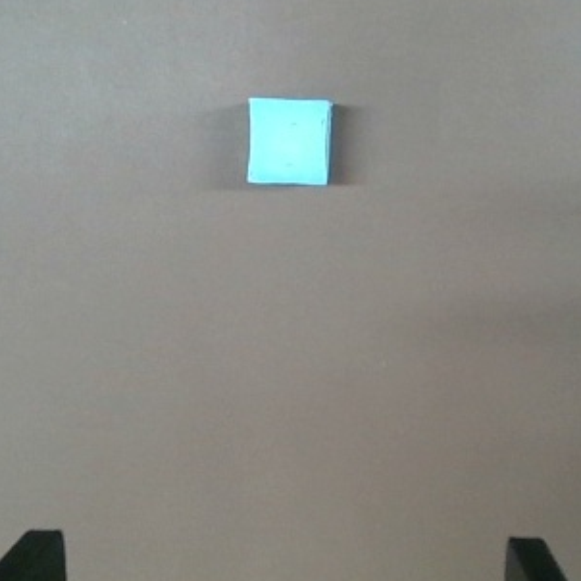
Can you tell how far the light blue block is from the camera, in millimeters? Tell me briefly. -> Looks like 542 millimetres.
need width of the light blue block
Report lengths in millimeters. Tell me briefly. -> My estimate is 58 millimetres.
